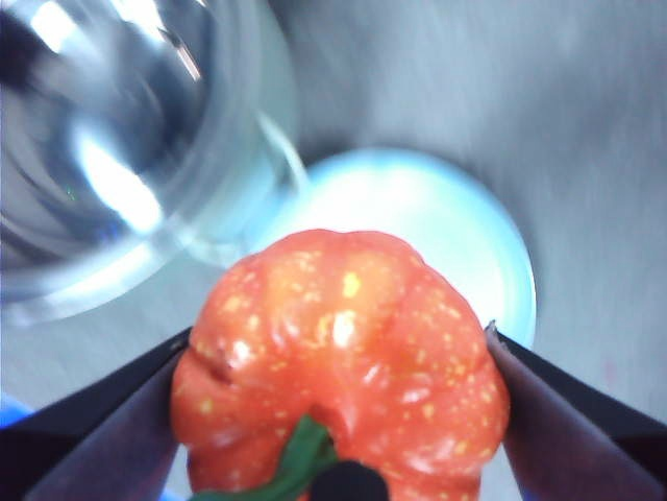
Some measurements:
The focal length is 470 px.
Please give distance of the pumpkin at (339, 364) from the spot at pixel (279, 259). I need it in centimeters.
I get 2.6 centimeters.
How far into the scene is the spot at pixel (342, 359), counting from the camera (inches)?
Approximately 3.5 inches.
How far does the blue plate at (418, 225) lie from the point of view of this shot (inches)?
Depth: 13.1 inches.
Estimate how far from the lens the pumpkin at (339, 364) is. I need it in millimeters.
Roughly 88 millimeters from the viewpoint.
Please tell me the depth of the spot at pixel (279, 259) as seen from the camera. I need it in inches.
It's roughly 3.9 inches from the lens.
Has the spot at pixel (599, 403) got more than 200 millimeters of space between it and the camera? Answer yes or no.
no
